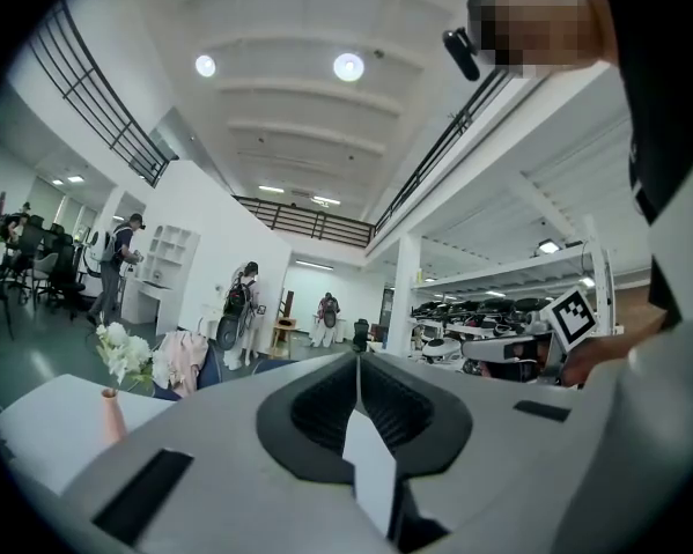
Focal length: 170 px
### What depth would a depth sensor at the camera report for the spot at pixel (352, 187)?
6.56 meters

### If I'm looking through this camera, how far away is the spot at pixel (467, 259)?
3.20 meters

### What distance is the spot at pixel (361, 334) from the camera at?
4.85 meters

